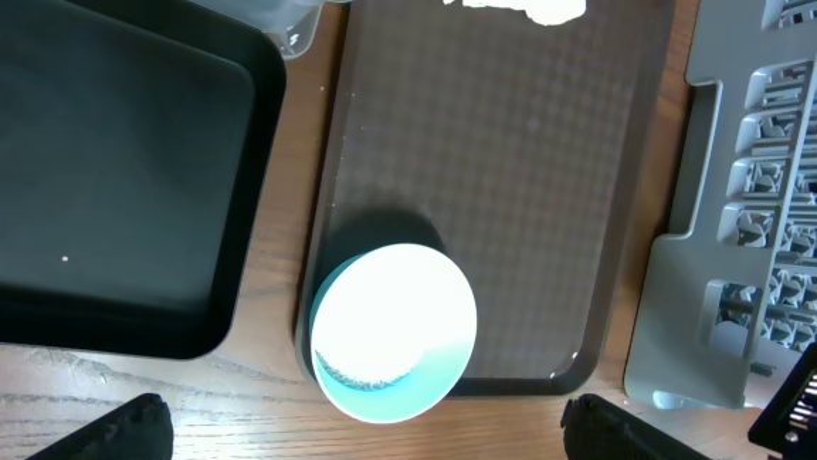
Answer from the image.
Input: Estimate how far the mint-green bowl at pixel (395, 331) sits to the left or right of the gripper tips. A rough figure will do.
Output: About 2 centimetres right.
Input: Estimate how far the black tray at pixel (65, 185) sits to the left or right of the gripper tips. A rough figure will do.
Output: About 17 centimetres left.
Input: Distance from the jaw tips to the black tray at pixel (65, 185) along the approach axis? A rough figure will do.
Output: I'd say 17 centimetres.
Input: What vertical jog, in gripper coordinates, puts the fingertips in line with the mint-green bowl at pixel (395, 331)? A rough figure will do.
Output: Move the gripper 13 centimetres down.
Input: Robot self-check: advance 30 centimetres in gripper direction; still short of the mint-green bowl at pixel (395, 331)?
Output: no
